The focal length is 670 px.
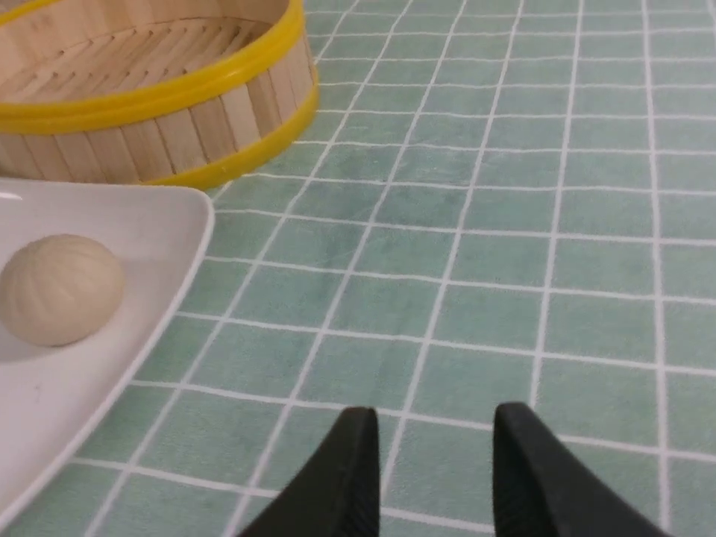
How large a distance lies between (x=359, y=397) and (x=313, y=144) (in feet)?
0.681

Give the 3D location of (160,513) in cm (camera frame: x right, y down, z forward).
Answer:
(-7.0, 8.7, 24.6)

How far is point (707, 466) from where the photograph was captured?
0.230m

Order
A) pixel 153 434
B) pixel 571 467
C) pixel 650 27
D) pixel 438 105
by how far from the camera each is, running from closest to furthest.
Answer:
pixel 571 467 → pixel 153 434 → pixel 438 105 → pixel 650 27

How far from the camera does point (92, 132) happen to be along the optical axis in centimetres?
37.0

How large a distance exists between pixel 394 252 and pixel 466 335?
6.8 cm

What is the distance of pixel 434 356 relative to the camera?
0.935ft

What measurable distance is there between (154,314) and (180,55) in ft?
0.828

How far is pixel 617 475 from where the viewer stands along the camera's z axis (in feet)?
0.762

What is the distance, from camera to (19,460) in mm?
267

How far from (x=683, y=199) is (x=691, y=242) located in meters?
0.035

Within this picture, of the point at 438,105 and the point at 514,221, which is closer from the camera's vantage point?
the point at 514,221

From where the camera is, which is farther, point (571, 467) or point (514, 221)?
point (514, 221)

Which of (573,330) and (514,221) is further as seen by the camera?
(514,221)

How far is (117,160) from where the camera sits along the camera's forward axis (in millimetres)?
383

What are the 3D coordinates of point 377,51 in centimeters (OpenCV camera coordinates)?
(1.5, -16.6, 52.3)

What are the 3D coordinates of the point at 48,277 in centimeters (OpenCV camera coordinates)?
(-12.8, 0.4, 29.1)

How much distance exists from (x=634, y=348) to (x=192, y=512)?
18.3cm

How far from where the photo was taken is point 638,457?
0.236 meters

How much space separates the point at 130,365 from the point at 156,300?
0.047 metres

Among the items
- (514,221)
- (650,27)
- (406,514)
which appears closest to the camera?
(406,514)

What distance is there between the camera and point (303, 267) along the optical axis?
0.341 metres

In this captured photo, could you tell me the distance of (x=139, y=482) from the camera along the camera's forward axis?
0.258 meters
